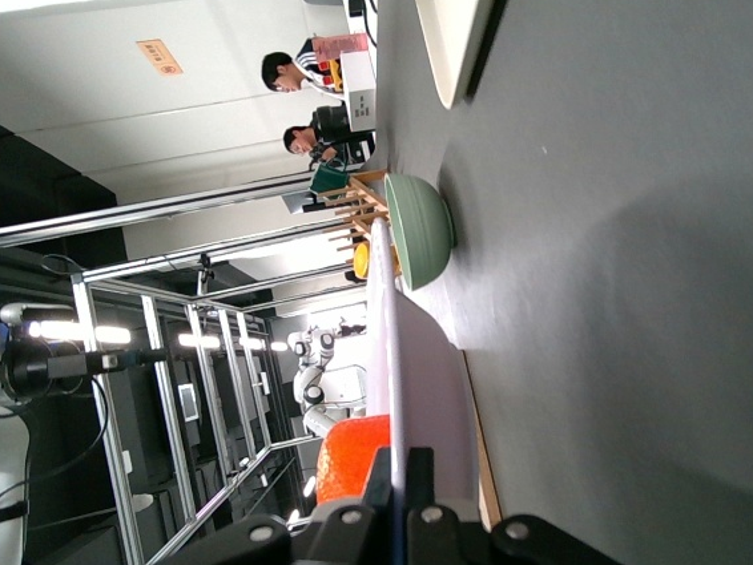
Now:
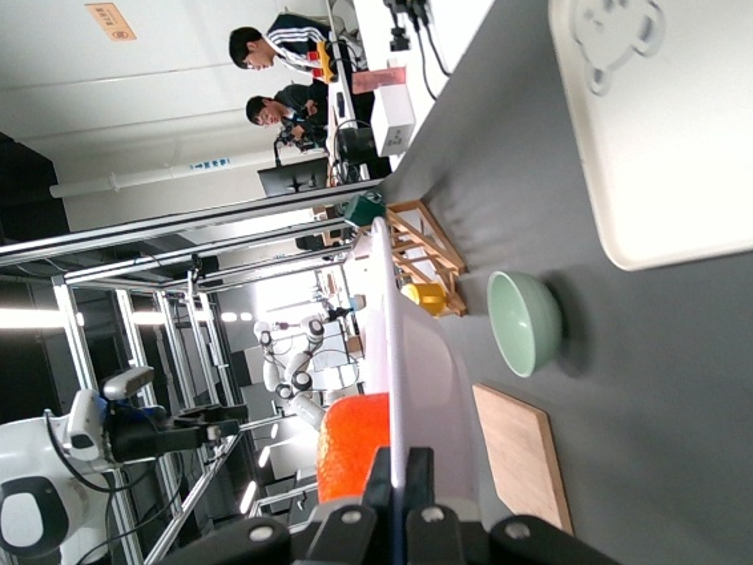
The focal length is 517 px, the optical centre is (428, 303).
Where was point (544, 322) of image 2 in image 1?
[421, 219]
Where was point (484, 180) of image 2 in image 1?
[402, 105]
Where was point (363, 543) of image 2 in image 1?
on the gripper
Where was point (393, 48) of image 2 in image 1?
[351, 12]
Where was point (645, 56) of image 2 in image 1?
out of view
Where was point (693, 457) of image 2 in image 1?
[530, 323]
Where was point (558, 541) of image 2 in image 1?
on the gripper
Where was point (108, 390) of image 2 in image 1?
[4, 315]
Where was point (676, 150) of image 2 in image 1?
out of view
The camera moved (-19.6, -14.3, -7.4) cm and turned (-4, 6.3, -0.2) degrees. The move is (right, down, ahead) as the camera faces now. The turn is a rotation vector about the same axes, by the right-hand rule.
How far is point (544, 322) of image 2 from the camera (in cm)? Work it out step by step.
In image 1: (421, 219)
Lens distortion: small
Without the rotation = (421, 219) rotated by (4, -6.3, 0.2) degrees = (364, 181)
Disparity in x = 364 - 544 = -180 px
Pixels from centre = 364 - 428 = -64 px
Depth = (focal length * move right - pixels from centre * move ahead) / disparity = (517 * (-19.6) - (-64) * (-7.4)) / (-180) = (-10133.2 - 473.6) / (-180) = -10606.8 / (-180) = 58.9 cm
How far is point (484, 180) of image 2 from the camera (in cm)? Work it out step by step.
In image 1: (402, 105)
Lens distortion: small
Without the rotation = (402, 105) rotated by (4, -6.3, 0.2) degrees = (344, 60)
Disparity in x = 344 - 484 = -140 px
Pixels from centre = 344 - 428 = -84 px
Depth = (focal length * move right - pixels from centre * move ahead) / disparity = (517 * (-19.6) - (-84) * (-7.4)) / (-140) = (-10133.2 - 621.6) / (-140) = -10754.8 / (-140) = 76.8 cm
